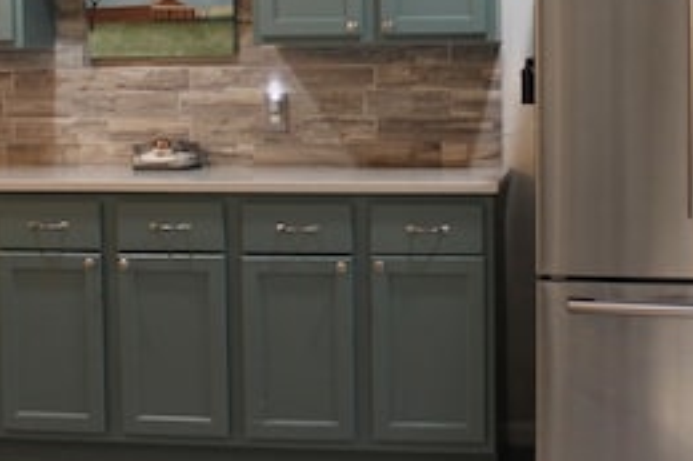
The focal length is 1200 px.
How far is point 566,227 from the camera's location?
3361mm

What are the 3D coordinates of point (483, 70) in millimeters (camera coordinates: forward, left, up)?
(4159, -482, 561)

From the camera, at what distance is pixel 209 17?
4.24 m

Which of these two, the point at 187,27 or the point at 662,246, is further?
the point at 187,27

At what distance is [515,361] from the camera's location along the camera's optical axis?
4.26m

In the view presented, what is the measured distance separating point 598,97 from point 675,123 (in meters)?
0.22

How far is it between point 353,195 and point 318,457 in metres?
0.85

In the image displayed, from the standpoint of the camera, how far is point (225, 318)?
12.6 ft

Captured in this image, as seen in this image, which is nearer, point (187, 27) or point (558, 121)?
point (558, 121)

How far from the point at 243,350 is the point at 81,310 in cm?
55

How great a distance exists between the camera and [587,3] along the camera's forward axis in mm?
3260

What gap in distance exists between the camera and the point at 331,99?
4247 mm

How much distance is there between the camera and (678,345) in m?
3.34

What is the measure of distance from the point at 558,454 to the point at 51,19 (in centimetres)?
237

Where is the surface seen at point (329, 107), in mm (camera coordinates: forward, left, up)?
(4251, 61, 438)

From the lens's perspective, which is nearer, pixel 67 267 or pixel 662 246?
pixel 662 246

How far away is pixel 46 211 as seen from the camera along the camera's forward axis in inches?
154

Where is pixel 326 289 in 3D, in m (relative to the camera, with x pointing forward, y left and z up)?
(3.76, 0.06, -0.18)

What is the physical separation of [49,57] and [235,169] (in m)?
0.87

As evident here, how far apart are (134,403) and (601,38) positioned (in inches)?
73.9

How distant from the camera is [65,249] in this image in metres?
3.92
